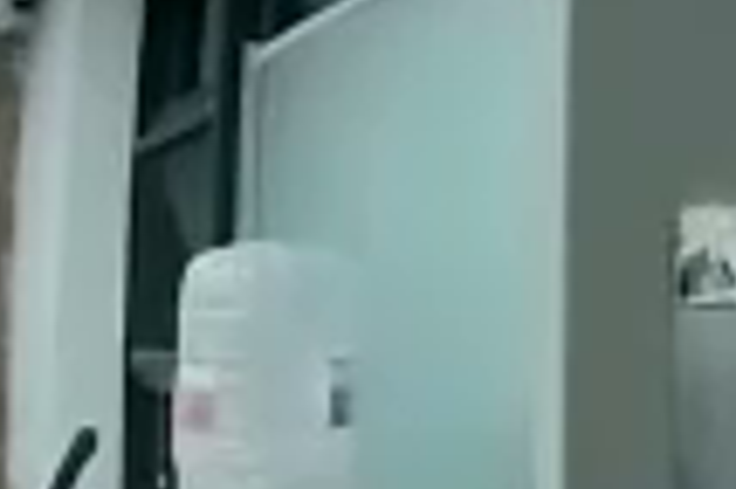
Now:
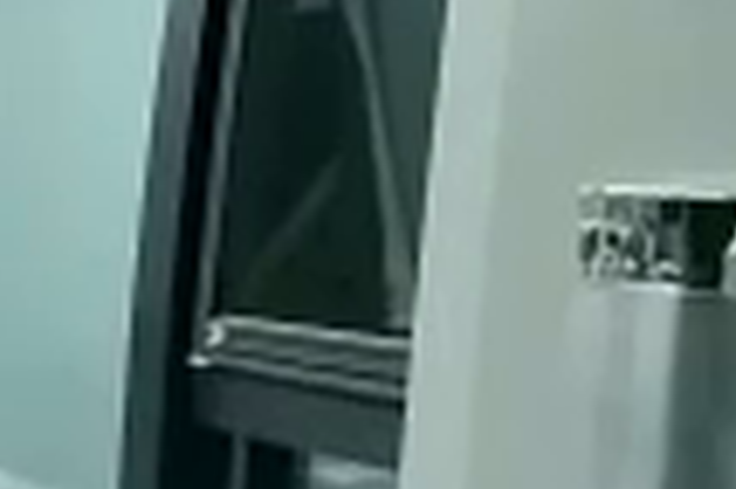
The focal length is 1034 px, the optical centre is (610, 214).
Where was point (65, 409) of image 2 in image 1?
[500, 474]
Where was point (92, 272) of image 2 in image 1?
[508, 360]
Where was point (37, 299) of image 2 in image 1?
[479, 390]
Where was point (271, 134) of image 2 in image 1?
hidden
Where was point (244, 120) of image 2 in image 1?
hidden
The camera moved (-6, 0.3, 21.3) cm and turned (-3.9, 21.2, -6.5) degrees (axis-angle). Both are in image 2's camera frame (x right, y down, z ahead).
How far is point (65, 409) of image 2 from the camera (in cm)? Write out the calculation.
Same point in image 1: (500, 474)
Lens distortion: too large to triangulate
Depth by eye ≈ 146.8 cm
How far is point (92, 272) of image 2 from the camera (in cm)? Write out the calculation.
Same point in image 1: (508, 360)
Lens distortion: too large to triangulate
Depth by eye ≈ 145.8 cm
